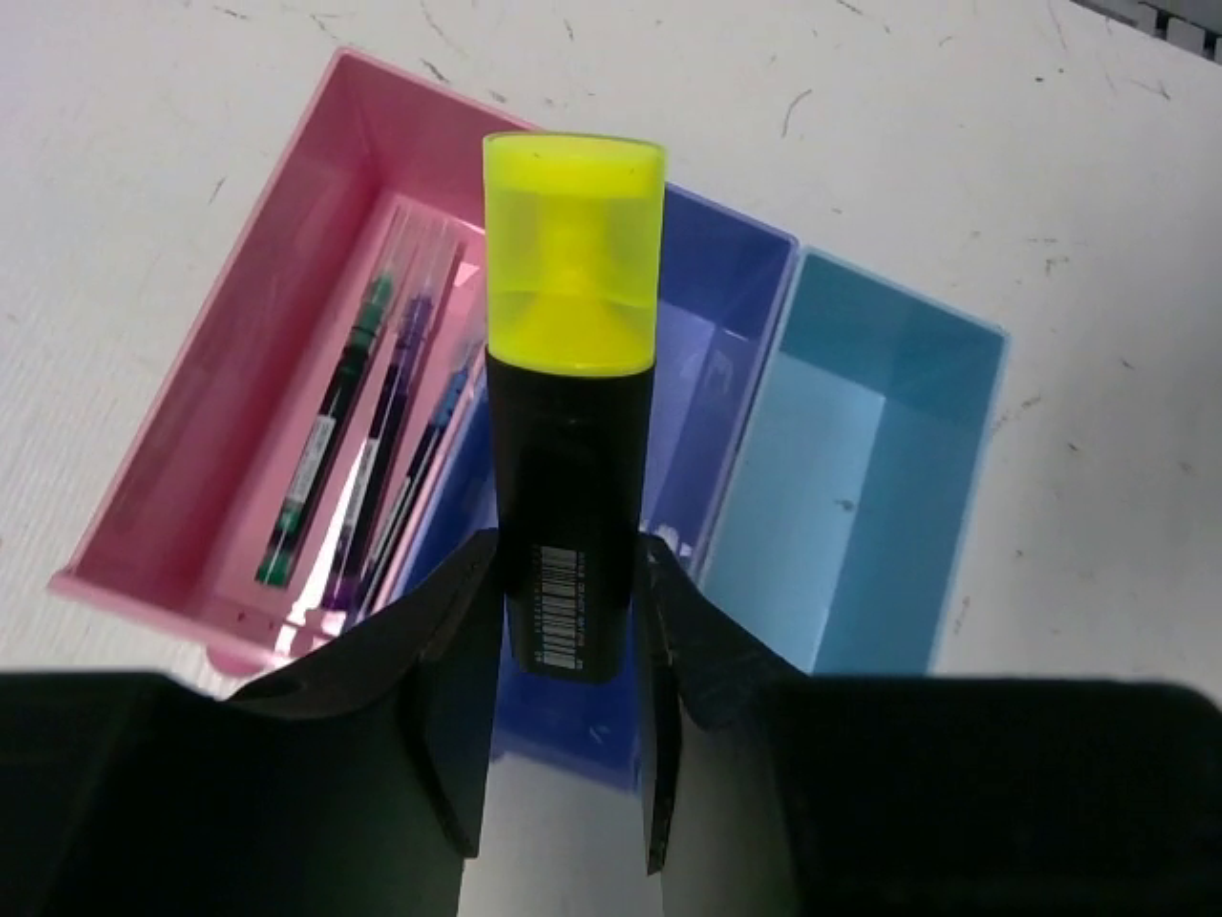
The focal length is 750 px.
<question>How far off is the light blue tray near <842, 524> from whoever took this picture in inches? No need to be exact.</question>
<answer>It's 11 inches away.</answer>
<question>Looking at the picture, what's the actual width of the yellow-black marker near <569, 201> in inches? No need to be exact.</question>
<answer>Somewhere near 1 inch.</answer>
